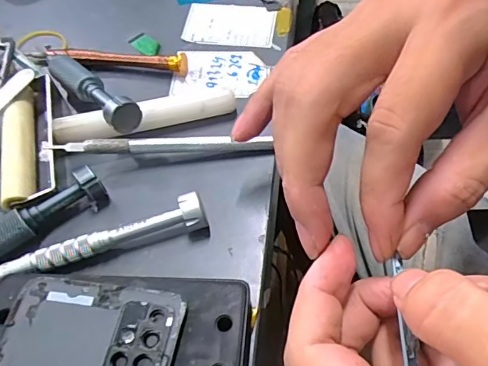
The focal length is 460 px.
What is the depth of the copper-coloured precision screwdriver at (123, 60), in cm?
28.2
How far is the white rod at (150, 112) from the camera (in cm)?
25.4
